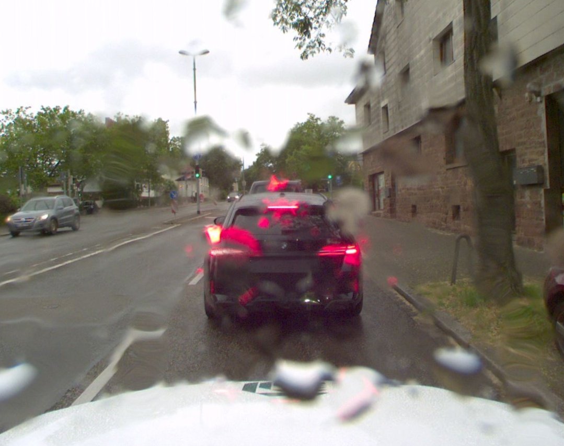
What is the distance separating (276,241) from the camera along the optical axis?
17.8ft

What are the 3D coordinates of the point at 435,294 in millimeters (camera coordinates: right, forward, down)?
(2011, 6760, 912)

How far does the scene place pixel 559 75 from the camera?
914cm

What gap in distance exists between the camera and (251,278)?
5.42 metres

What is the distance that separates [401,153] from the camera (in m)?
19.8

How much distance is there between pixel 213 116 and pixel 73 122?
29.4 metres

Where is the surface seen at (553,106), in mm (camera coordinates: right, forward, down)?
(5209, 9639, -2210)

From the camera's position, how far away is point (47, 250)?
1458 centimetres

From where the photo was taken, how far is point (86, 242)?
15987 millimetres

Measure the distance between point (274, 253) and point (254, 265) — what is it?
0.26 metres

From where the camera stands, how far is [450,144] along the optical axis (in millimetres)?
15083

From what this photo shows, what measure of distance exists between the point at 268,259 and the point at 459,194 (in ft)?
32.5

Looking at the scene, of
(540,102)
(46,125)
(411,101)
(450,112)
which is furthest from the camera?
(46,125)

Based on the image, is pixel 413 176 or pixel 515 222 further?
pixel 413 176

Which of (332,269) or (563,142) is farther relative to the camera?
(563,142)

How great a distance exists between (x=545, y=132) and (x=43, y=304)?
30.4 feet

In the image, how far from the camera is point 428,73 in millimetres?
15455

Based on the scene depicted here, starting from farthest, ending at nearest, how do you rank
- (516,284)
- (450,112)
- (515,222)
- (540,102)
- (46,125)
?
(46,125) > (450,112) > (515,222) > (540,102) > (516,284)

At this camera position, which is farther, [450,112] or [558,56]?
[450,112]

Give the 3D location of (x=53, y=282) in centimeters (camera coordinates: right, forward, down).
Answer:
(-398, 886, 100)

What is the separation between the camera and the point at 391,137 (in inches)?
826

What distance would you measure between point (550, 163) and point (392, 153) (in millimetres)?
11480

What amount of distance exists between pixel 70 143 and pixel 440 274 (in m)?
54.2
